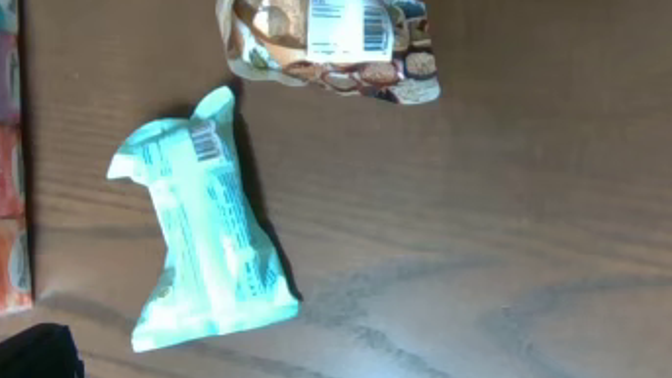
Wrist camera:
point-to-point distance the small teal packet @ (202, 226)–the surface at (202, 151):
38 millimetres
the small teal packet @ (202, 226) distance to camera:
329 millimetres
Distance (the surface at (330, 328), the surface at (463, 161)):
118 millimetres
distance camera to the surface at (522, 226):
341 millimetres
